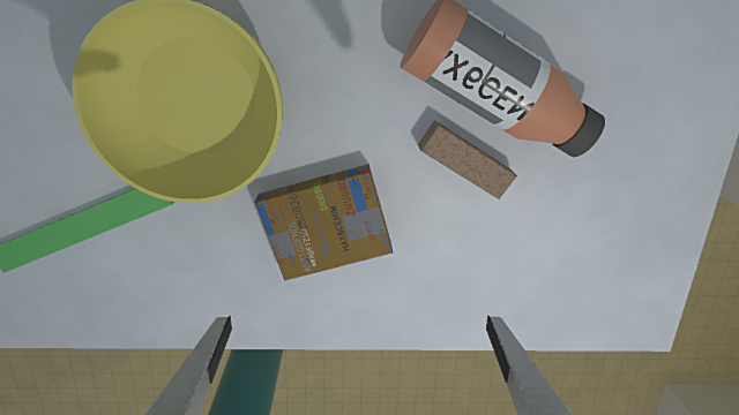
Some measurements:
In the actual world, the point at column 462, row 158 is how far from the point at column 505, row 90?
Approximately 0.056 m.
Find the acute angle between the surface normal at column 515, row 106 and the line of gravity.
Approximately 20°.
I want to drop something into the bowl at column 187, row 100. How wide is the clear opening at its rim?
Approximately 0.107 m.
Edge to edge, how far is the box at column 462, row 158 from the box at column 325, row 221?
Approximately 0.034 m.
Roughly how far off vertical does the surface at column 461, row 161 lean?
Approximately 90°.
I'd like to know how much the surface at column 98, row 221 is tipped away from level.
Approximately 0°.
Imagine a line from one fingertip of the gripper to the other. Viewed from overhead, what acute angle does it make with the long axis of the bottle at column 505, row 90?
Approximately 30°.
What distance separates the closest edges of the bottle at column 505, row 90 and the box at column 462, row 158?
Approximately 0.018 m.
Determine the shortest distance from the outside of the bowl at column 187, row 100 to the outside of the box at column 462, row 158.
Approximately 0.087 m.
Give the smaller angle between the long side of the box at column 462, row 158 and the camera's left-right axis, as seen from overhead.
Approximately 32°.
